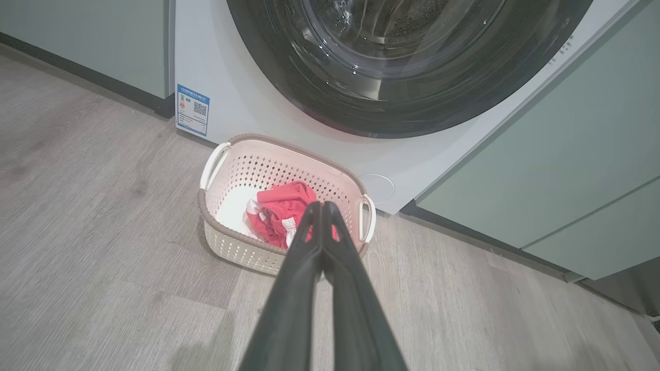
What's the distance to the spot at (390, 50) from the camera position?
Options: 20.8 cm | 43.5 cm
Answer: 43.5 cm
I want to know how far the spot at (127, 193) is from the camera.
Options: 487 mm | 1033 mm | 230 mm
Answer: 487 mm
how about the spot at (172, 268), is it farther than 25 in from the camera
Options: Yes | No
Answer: No
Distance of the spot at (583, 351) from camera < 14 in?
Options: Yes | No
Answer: No
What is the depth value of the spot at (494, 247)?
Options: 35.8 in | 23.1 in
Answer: 35.8 in
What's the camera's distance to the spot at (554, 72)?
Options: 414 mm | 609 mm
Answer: 414 mm
